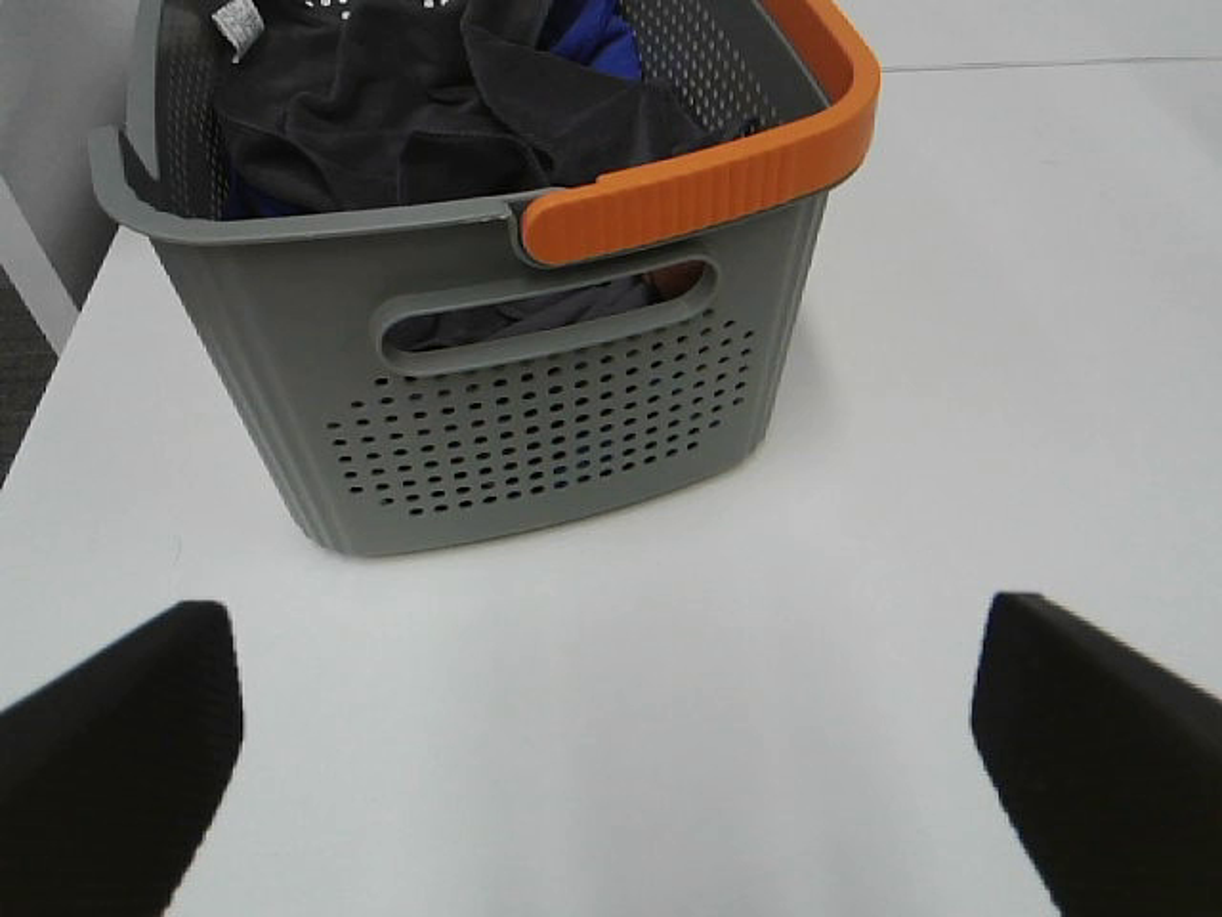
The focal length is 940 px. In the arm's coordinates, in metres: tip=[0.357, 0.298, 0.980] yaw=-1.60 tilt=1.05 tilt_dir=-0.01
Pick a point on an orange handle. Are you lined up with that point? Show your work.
Orange handle: at (766, 163)
Spot straight below the gripper: below the image
Offset right in the image ~ 0.050 m
Offset up in the image ~ 0.201 m
Image right, in the arm's axes = (cos(yaw), sin(yaw)) = (cos(-1.60), sin(-1.60)) = (-0.029, -1.000)
Image up, in the arm's axes = (-sin(yaw), cos(yaw)) = (1.000, -0.029)
Move = offset right * image right + offset up * image up = 0.050 * (-0.029, -1.000) + 0.201 * (1.000, -0.029) = (0.200, -0.056) m
Target = tip + move = (0.357, 0.298) + (0.200, -0.056) = (0.557, 0.242) m
Length of the move = sqrt(0.200**2 + (-0.056)**2) = 0.208 m
Lined up (within 0.02 m)? 0.208 >= 0.02, so no
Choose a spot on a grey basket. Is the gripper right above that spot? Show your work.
Grey basket: at (552, 432)
Spot straight below the gripper: below the image
Offset right in the image ~ -0.024 m
Offset up in the image ~ 0.182 m
Image right, in the arm's axes = (cos(yaw), sin(yaw)) = (cos(-1.60), sin(-1.60)) = (-0.029, -1.000)
Image up, in the arm's axes = (-sin(yaw), cos(yaw)) = (1.000, -0.029)
Move = offset right * image right + offset up * image up = -0.024 * (-0.029, -1.000) + 0.182 * (1.000, -0.029) = (0.183, 0.019) m
Target = tip + move = (0.357, 0.298) + (0.183, 0.019) = (0.540, 0.317) m
Length of the move = sqrt(0.183**2 + 0.019**2) = 0.184 m
Lined up (within 0.02 m)? 0.184 >= 0.02, so no
